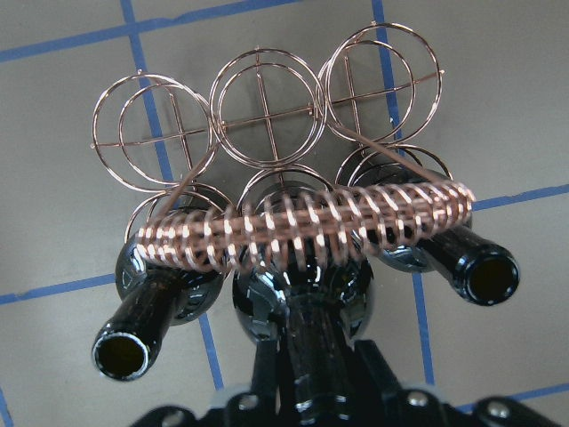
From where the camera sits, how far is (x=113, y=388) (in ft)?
1.513

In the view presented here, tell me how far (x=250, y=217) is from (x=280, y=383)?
5.4 centimetres

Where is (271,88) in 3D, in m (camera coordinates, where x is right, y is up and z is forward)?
(-0.018, 0.121, 0.406)

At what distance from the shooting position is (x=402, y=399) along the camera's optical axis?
111 millimetres

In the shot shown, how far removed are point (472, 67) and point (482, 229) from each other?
0.168 m

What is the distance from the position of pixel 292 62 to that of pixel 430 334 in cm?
32.9

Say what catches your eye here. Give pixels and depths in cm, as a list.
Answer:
- coiled top bar [302,227]: 10.6 cm
- wine basket [264,116]: 41.1 cm

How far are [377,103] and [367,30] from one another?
6.9 cm

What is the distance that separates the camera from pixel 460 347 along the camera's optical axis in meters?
0.467

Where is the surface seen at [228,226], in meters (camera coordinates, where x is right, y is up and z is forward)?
(-0.015, -0.004, 0.102)

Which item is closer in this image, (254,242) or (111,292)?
(254,242)

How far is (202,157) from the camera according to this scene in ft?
1.364

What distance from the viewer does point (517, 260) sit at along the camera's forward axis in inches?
17.76

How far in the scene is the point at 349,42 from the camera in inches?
15.57

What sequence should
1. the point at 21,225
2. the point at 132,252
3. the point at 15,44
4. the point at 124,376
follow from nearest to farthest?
the point at 124,376, the point at 132,252, the point at 15,44, the point at 21,225

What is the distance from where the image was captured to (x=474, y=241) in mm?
190

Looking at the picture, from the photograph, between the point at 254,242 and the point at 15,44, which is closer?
the point at 254,242

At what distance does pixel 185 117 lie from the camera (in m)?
0.409
